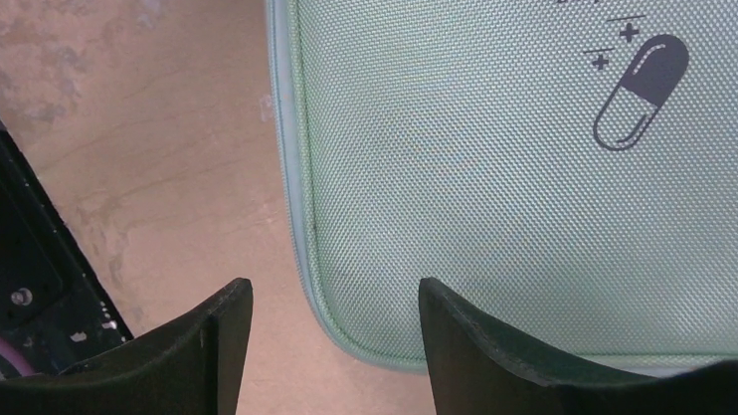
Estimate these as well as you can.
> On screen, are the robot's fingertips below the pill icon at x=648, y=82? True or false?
True.
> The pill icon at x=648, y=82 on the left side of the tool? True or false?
false
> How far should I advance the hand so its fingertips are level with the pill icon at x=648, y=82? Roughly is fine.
5 cm along the approach axis.
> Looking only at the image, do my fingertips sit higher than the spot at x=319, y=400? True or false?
True.
